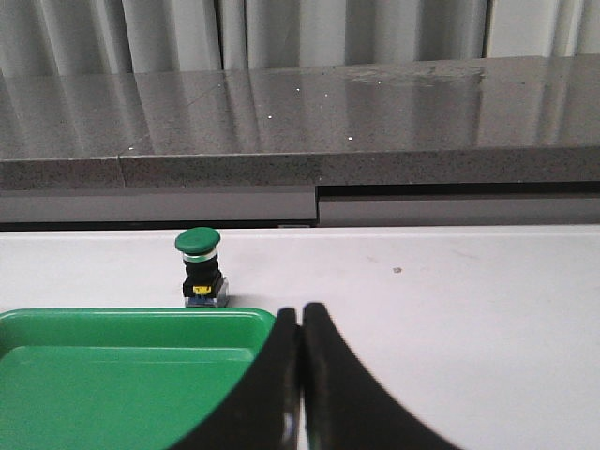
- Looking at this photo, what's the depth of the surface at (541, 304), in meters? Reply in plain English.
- The range from the camera to the surface at (541, 304) is 0.410 m.
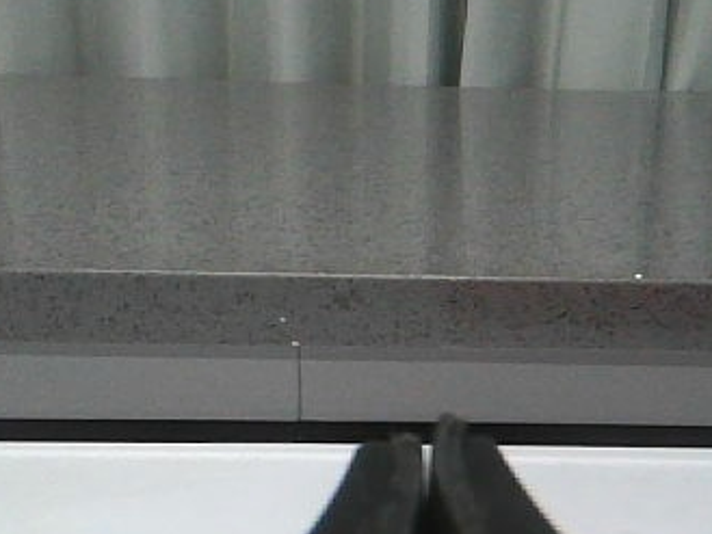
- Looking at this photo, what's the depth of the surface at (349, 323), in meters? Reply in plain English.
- The range from the camera to the surface at (349, 323) is 0.554 m.
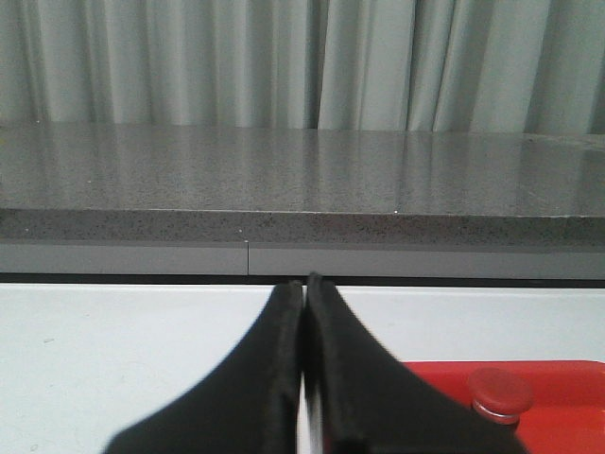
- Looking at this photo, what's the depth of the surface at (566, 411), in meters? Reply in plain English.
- The range from the camera to the surface at (566, 411) is 0.378 m.
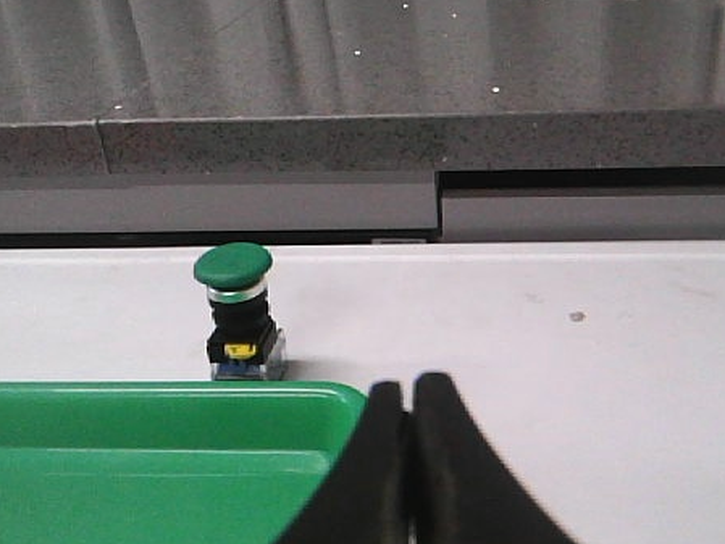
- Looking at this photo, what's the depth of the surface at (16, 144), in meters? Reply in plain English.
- The range from the camera to the surface at (16, 144) is 0.549 m.
